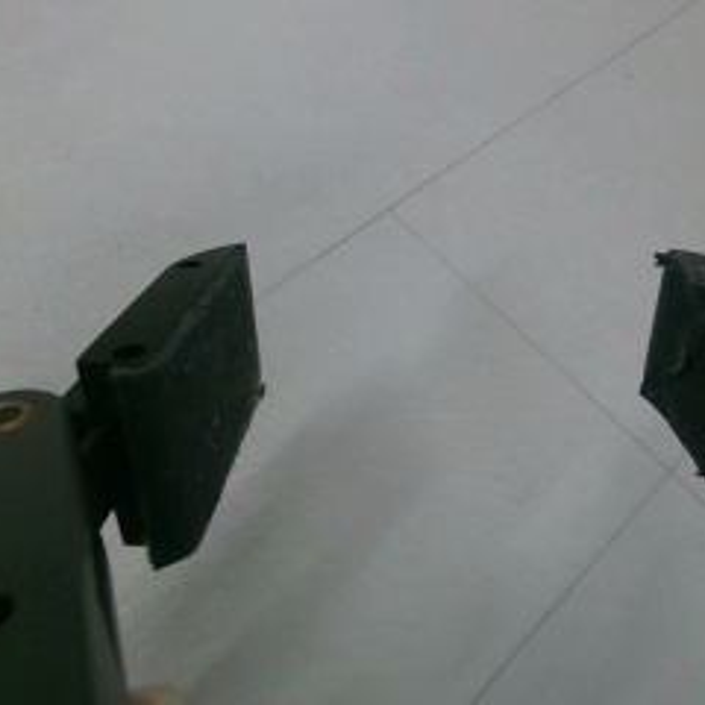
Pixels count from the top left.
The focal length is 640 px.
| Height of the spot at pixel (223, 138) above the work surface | 0.0 centimeters |
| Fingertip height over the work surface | 3.8 centimeters |
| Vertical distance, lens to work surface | 13.2 centimeters |
